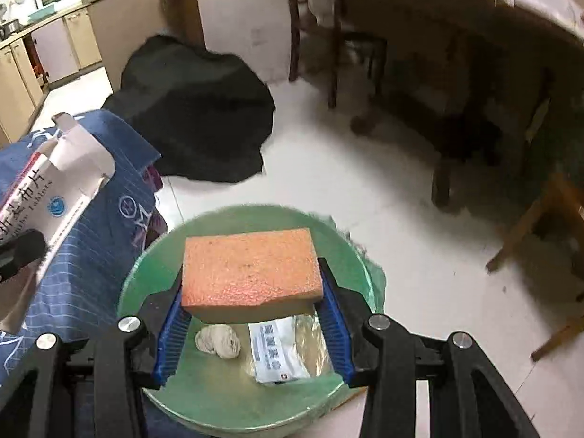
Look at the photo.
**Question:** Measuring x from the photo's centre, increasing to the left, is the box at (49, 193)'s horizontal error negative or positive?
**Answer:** Positive.

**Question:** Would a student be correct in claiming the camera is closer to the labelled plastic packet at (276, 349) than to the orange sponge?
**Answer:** No.

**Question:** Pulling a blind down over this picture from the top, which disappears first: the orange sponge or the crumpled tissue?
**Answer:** The orange sponge.

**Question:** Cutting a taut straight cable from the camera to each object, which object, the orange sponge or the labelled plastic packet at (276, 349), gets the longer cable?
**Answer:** The labelled plastic packet.

